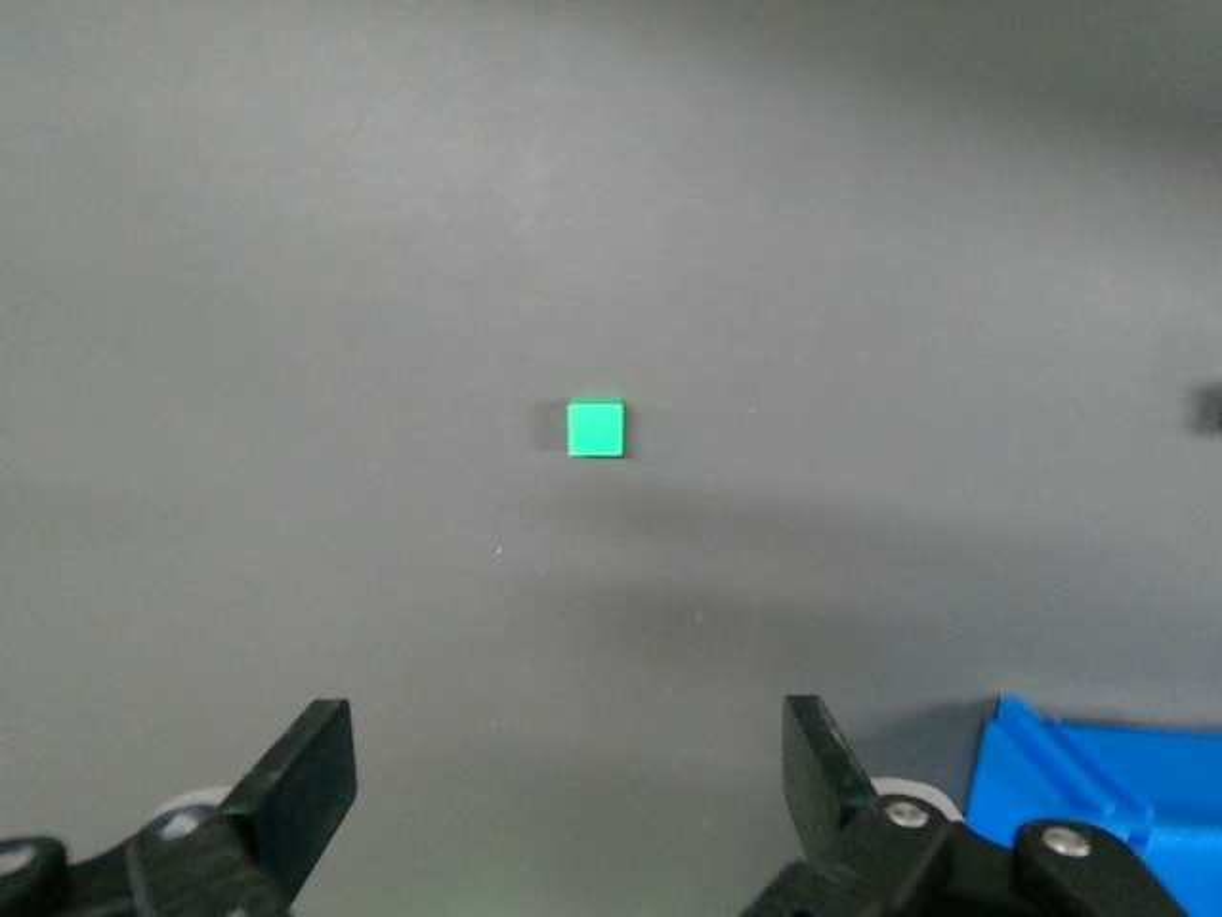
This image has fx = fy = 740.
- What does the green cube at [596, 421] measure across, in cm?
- 3.9 centimetres.
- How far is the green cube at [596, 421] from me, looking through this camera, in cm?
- 51.3 centimetres.
